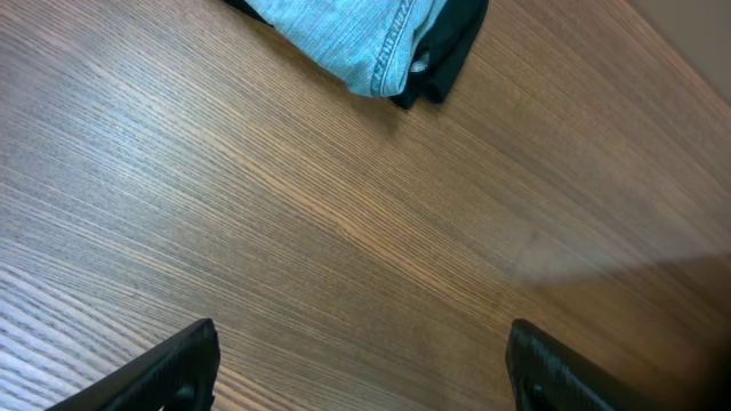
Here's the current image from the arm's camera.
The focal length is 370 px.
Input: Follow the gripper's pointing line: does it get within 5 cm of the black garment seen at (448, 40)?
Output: Nope.
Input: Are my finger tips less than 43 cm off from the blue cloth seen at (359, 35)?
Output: Yep.
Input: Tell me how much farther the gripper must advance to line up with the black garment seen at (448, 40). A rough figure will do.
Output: 10 in ahead.
